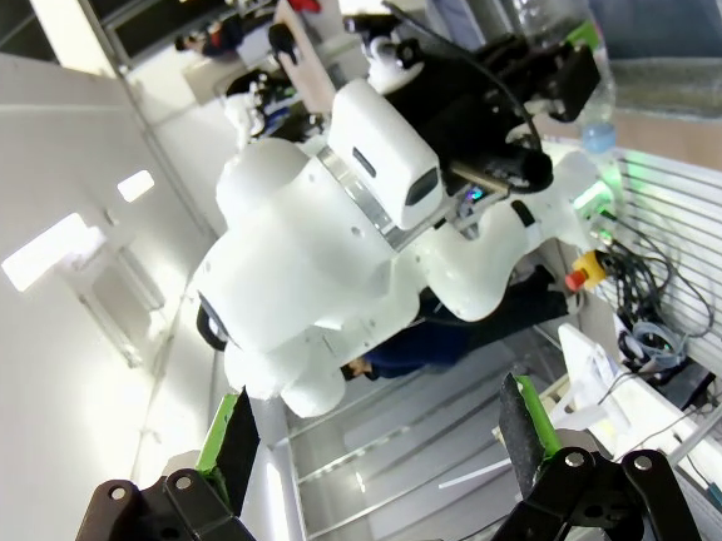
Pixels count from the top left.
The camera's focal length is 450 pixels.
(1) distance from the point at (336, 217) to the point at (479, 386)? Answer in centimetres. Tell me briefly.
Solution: The point at (479, 386) lies at a distance from the point at (336, 217) of about 408.5 cm.
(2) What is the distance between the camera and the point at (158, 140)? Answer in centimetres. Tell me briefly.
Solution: From the viewpoint of this photo, the point at (158, 140) is 586.1 cm away.
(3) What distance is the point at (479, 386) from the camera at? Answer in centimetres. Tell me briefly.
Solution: The camera is separated from the point at (479, 386) by 404.4 cm.
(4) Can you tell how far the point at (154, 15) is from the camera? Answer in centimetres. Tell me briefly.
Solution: In this image, the depth of the point at (154, 15) is roughly 527.3 cm.
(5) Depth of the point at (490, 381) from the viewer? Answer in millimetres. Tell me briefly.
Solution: From where the picture was taken, the point at (490, 381) is about 4027 mm away.
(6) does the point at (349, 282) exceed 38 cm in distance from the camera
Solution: no
